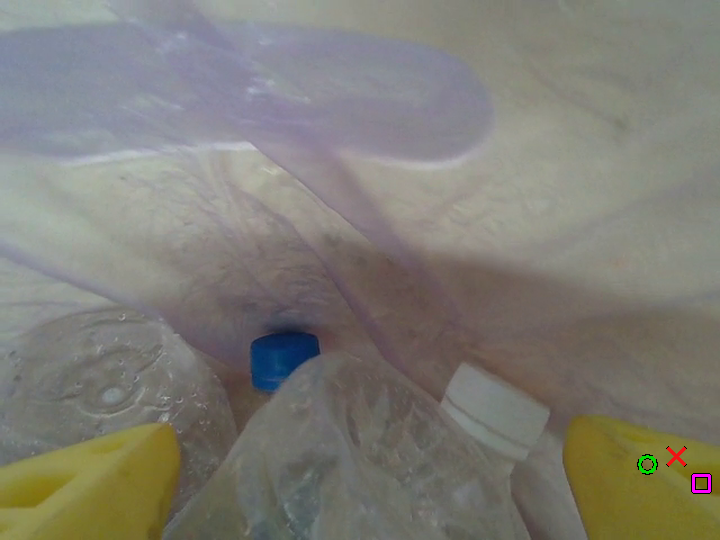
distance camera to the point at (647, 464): 3 inches
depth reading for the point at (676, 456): 3 inches
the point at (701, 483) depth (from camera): 3 inches
